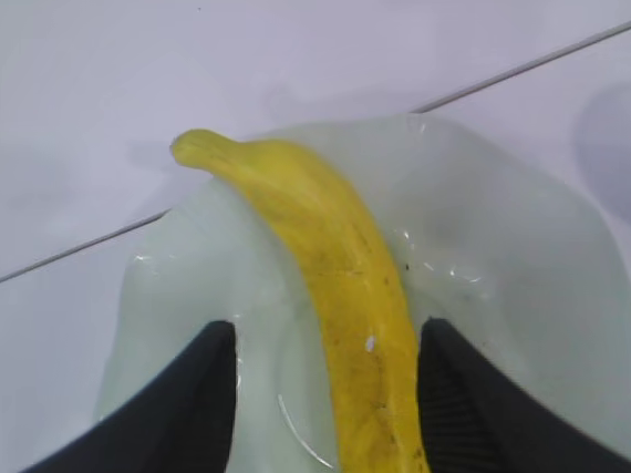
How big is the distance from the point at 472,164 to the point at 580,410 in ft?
0.392

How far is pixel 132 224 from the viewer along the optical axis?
290 millimetres

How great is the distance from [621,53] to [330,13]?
0.537ft

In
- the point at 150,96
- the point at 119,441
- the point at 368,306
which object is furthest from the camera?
the point at 150,96

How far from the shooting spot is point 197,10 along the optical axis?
0.332 meters

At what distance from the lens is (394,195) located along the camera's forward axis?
26.8 cm

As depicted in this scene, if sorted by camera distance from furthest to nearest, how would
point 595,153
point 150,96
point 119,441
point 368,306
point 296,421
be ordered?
1. point 150,96
2. point 595,153
3. point 296,421
4. point 368,306
5. point 119,441

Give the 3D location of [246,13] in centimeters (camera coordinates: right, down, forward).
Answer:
(-4.2, -13.6, 32.9)

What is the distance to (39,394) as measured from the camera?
267mm

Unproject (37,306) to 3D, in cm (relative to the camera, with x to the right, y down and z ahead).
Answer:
(-14.1, 3.5, 28.0)

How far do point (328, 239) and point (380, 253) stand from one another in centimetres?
2.7

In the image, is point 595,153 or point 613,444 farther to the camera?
point 595,153

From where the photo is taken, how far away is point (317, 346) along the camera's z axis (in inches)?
10.32

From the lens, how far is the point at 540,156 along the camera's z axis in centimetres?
27.8

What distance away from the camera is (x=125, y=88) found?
0.319 m

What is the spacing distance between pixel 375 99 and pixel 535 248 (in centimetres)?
11.6

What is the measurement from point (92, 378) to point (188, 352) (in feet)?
0.627

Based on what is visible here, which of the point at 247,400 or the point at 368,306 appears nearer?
the point at 368,306

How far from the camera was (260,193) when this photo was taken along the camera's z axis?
0.719 feet

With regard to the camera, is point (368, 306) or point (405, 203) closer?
point (368, 306)

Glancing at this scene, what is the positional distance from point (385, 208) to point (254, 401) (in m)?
0.110

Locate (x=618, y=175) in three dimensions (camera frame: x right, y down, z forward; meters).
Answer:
(0.151, -0.031, 0.273)

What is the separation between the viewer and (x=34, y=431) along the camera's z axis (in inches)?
10.35
